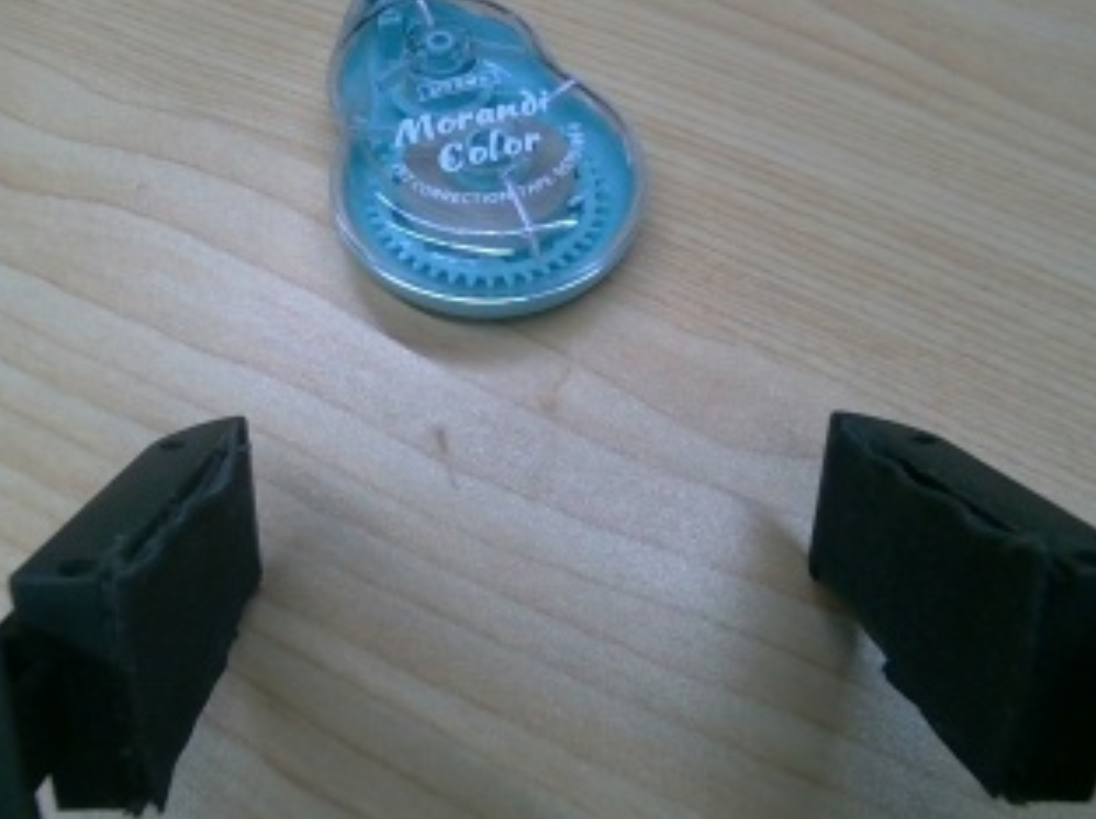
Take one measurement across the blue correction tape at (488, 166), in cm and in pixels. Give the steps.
Actual span: about 5.0 cm
Opposite edges: (341, 150), (635, 150)
Span in pixels = 635 - 341 = 294 px
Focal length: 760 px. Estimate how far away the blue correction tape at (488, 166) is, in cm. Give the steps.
Distance = focal length * actual span / span in pixels = 760 * 5.0 / 294 = 12.9 cm
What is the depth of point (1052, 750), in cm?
6.1
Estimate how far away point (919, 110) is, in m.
0.15
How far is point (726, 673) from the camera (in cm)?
9.7
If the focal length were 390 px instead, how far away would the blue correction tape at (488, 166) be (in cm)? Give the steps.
Distance = focal length * actual span / span in pixels = 390 * 5.0 / 294 = 6.6 cm
